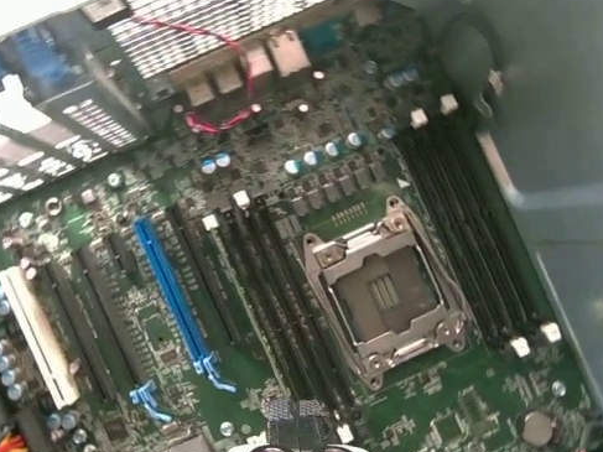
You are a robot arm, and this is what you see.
The CPU socket near (381, 290) and point (82, 414): distance in centimetres? No need to be exact.
20 cm

I need the actual distance from point (430, 276) to point (190, 408), not the on-screen one. [centimetres] No need to be exact.
17 cm

How far would I have to move to get from point (42, 259) to point (281, 352) in a straight line in centimetres? No need to be exact.
16 cm

